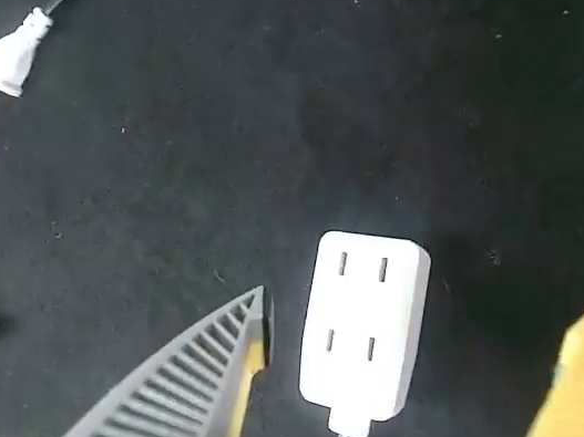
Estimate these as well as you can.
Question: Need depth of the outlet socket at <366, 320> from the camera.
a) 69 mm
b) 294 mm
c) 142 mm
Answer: c

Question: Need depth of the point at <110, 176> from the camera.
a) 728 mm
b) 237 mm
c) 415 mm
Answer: b

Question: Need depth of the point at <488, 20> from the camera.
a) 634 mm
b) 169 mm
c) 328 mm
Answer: b

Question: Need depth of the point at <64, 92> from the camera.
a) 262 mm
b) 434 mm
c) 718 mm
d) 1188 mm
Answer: a

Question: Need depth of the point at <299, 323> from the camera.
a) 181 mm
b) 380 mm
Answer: a

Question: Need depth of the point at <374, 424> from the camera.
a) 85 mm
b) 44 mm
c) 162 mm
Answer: c

